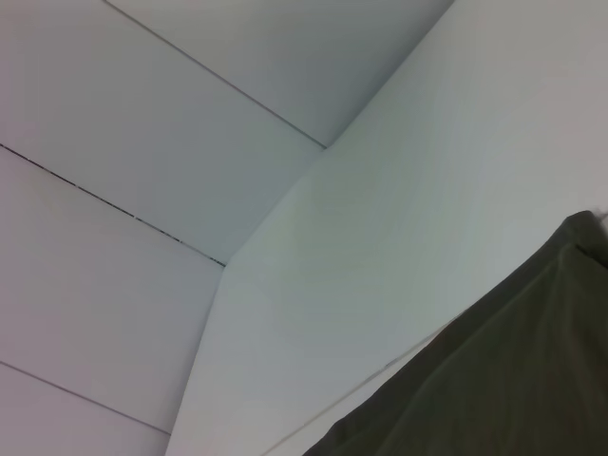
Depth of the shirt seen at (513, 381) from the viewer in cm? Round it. The depth at the shirt seen at (513, 381) is 38cm.
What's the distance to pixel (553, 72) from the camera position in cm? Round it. In camera coordinates, pixel (553, 72) has a depth of 53cm.
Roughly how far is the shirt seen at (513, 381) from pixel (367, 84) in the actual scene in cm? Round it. Measured in 3D, the distance from the shirt seen at (513, 381) to pixel (367, 84) is 70cm.
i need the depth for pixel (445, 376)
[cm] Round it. The distance from the camera to pixel (445, 376) is 44cm.
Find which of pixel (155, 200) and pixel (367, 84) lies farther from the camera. Between pixel (155, 200) and pixel (367, 84), the one lying at greater depth is pixel (155, 200).
